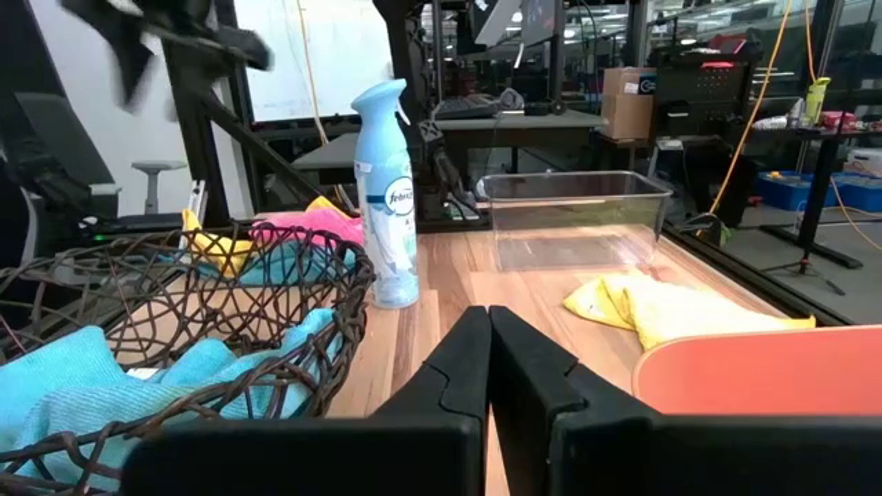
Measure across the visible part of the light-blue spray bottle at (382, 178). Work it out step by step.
Real span: about 24.1 cm
Opposite edges: (376, 84), (392, 308)
Apparent span = sqrt((392 - 376)^2 + (308 - 84)^2) = 225 px
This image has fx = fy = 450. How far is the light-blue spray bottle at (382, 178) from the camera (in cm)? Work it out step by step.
Distance from the camera = focal length * real span / apparent span = 450 * 24.1 / 225 = 48.2 cm
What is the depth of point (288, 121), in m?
2.95
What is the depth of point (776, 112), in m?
2.76
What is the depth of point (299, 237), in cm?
45.8
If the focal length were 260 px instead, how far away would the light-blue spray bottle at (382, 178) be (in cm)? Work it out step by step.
Distance from the camera = focal length * real span / apparent span = 260 * 24.1 / 225 = 27.8 cm
